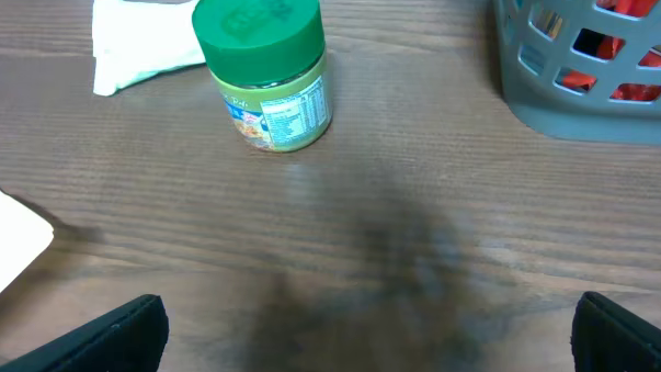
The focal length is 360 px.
Point to a jar, then give the depth in millimetres. It may not be in the frame, in which case answer "unknown".
(265, 68), 180 mm
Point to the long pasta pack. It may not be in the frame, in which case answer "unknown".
unknown
how far away is the point at (388, 104) from the point at (10, 125)
Roughly is fine.
284 mm
